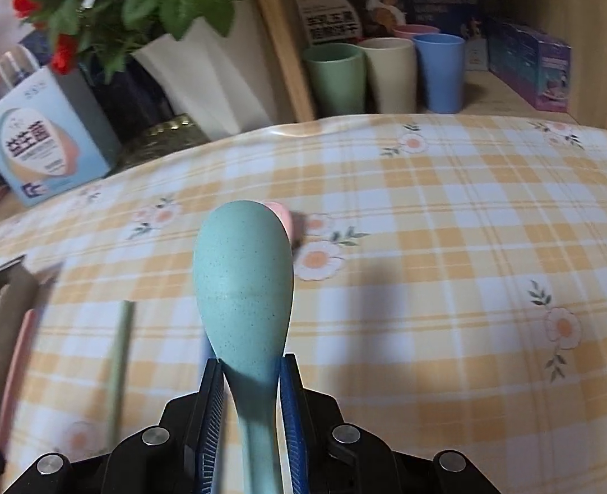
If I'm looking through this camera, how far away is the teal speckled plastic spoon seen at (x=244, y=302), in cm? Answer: roughly 11 cm
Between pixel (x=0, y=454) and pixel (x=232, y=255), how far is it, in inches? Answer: roughly 7 in
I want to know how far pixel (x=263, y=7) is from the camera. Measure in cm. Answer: roughly 28 cm
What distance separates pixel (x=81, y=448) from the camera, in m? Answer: roughly 0.16 m
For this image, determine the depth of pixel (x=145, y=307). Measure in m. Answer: roughly 0.25 m
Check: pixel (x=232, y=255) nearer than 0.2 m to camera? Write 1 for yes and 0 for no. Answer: 1
